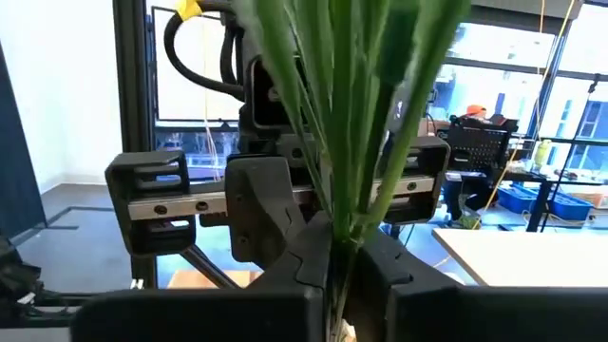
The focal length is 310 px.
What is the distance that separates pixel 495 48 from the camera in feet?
10.946

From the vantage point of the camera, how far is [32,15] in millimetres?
2424

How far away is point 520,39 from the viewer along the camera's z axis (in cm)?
332.2

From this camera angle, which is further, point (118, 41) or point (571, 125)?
point (571, 125)

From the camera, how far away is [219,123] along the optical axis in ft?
9.282

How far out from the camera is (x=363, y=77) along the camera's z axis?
7.2cm

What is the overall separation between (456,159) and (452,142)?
0.137 metres

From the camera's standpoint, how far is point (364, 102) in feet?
0.240

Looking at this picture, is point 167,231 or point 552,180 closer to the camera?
point 167,231

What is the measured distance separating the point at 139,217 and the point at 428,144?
0.172m

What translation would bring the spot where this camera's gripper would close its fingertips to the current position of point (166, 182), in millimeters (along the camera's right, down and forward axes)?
(-87, -13, 55)

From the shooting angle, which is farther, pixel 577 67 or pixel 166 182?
pixel 577 67

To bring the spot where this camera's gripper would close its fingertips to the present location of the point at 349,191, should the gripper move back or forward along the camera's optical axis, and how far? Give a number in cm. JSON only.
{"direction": "back", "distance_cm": 2.8}

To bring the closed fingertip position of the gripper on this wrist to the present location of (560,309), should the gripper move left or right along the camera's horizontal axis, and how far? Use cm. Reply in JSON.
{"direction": "right", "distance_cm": 1.8}

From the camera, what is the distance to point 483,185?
2440mm

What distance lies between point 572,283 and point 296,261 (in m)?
1.205

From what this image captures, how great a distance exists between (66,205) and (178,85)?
5.125 ft

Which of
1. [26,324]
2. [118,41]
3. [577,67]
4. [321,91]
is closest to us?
[321,91]

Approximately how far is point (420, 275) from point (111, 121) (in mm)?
3404

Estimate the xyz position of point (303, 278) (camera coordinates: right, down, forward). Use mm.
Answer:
(-1, 21, 61)

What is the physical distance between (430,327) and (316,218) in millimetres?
56

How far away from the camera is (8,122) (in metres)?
2.147

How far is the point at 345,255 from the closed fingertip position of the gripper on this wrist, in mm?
22

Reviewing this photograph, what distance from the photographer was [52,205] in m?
2.807

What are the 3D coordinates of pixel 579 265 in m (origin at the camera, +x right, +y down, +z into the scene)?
(0.906, 0.315, 1.027)

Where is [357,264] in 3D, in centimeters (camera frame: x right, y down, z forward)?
(1.2, 2.4, 8.0)

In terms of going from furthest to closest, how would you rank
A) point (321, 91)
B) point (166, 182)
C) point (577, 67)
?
point (577, 67), point (166, 182), point (321, 91)
